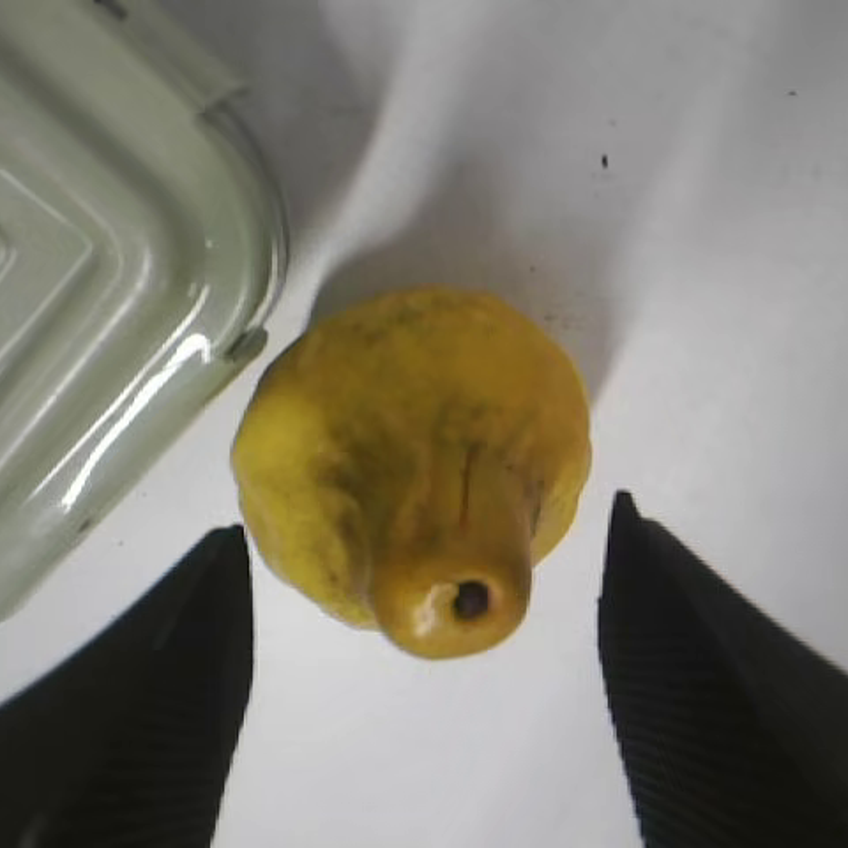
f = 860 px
Prompt: Would the test x > width / 2 evaluate to true for the lunch box at (23, 301)?
Response: no

Prompt: To move the lunch box at (23, 301) away from the middle of the image, do I slide it left or right?
Response: left

